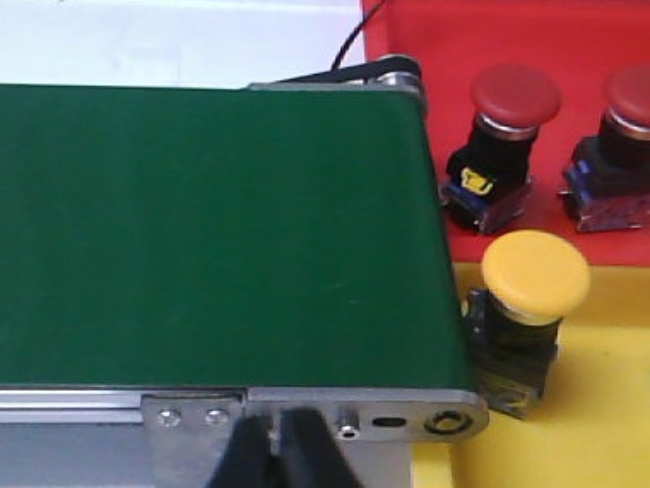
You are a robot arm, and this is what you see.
I'm trying to tell which is farther from the camera, the spot at x=476, y=244 or the spot at x=64, y=399.
Answer: The spot at x=476, y=244
The spot at x=543, y=391 and the spot at x=105, y=357: which of them is farther from the lens?
Answer: The spot at x=543, y=391
How far is the spot at x=154, y=105 from where the picture was taken? No need to be exact.
Answer: Approximately 354 mm
